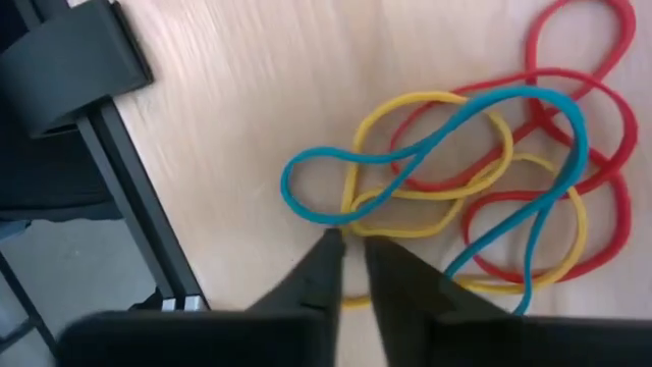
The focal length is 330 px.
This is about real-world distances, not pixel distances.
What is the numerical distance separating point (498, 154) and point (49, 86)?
124 mm

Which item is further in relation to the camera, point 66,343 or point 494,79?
point 494,79

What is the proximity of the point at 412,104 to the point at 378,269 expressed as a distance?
44mm

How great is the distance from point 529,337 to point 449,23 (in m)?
0.068

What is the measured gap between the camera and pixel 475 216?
87 mm

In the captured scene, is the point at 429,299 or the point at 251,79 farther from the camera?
the point at 251,79

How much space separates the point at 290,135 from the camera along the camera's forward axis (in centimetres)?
9.2

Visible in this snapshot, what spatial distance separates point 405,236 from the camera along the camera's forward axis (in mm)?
91

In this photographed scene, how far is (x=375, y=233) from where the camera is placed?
0.097 metres

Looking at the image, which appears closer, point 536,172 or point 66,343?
point 66,343

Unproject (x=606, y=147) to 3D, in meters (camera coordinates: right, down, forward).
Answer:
(0.066, -0.009, 0.077)

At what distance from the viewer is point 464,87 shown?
7.9cm

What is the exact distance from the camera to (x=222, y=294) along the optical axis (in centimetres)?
11.4

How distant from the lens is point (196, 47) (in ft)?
0.294

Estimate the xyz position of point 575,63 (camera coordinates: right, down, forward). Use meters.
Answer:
(0.056, -0.028, 0.074)

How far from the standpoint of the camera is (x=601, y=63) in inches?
2.89
